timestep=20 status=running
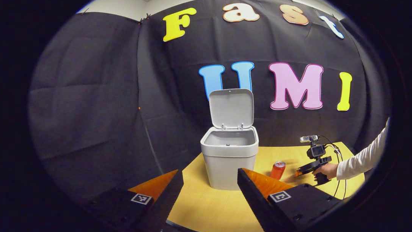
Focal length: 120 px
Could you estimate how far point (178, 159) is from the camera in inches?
roughly 41.1 inches
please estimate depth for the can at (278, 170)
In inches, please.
roughly 17.2 inches
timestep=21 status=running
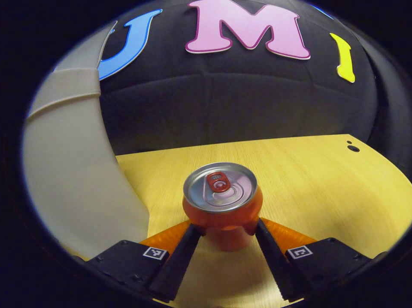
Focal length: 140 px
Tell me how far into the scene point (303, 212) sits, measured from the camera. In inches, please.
roughly 7.2 inches
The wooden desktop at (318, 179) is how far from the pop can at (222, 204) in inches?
roughly 11.7 inches
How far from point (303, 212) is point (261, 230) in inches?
roughly 6.1 inches
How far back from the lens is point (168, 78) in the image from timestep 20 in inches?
roughly 32.0 inches
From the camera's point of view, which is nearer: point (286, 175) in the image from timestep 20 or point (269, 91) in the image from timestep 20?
point (286, 175) in the image from timestep 20
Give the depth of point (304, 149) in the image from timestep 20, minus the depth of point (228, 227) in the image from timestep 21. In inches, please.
20.8 inches
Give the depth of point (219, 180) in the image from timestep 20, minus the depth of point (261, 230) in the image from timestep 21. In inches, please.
14.8 inches
